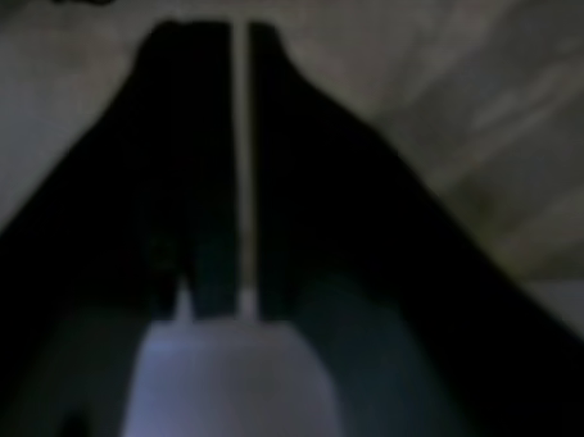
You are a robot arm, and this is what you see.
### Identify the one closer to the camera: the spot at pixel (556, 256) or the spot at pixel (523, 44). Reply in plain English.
Depth-wise, of the spot at pixel (556, 256) and the spot at pixel (523, 44), the nearer is the spot at pixel (523, 44).

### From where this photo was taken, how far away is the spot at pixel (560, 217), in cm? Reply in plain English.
From where the picture was taken, the spot at pixel (560, 217) is about 102.3 cm away.

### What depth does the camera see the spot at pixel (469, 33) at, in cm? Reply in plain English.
The distance from the camera to the spot at pixel (469, 33) comes out to 72.7 cm.

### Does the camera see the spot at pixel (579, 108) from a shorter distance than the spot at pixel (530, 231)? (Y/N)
Y

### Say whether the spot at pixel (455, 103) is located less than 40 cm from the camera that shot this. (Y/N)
N

